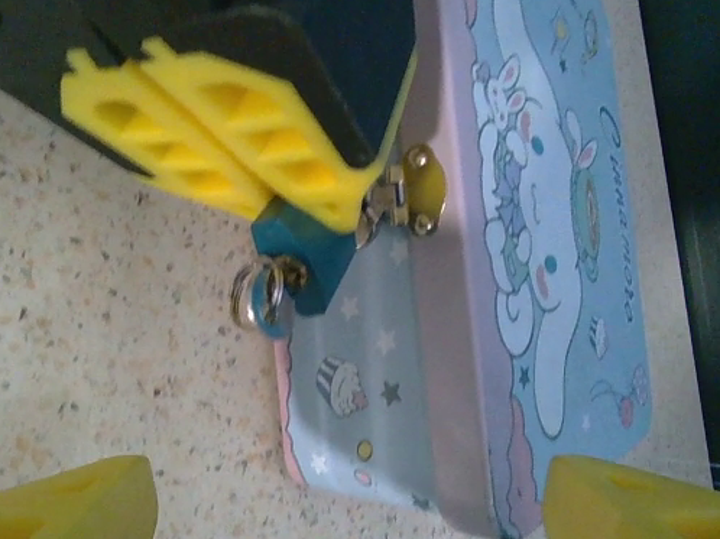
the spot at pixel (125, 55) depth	0.075 meters
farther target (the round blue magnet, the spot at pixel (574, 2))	no round blue magnet in this image
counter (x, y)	(35, 341)
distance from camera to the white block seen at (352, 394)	no white block visible
